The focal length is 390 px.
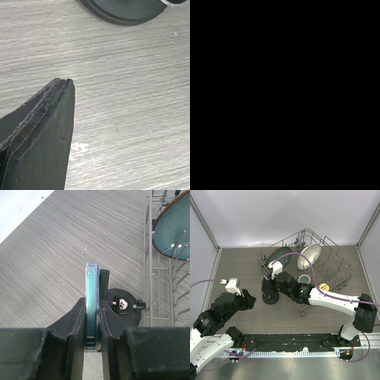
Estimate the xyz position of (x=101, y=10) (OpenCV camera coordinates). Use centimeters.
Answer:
(0.7, -8.0, 36.1)

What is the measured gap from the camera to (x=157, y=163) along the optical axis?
0.39 meters

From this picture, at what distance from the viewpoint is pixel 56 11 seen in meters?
0.37

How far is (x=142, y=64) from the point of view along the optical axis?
384 millimetres

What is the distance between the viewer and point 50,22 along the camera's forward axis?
0.37m

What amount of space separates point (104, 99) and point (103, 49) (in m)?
0.05

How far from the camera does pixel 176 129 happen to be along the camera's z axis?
0.39 m

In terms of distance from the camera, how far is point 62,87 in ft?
0.45

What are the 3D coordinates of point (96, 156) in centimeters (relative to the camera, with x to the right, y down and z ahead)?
(0.3, 5.6, 37.4)

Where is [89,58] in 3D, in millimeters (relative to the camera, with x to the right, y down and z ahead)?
(-5, -35, 374)

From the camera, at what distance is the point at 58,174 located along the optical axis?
0.13 m

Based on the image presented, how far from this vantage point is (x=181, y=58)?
1.291 ft

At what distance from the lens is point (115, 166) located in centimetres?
37.7

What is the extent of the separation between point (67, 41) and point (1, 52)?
6.0 centimetres

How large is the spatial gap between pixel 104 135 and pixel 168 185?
8.2cm
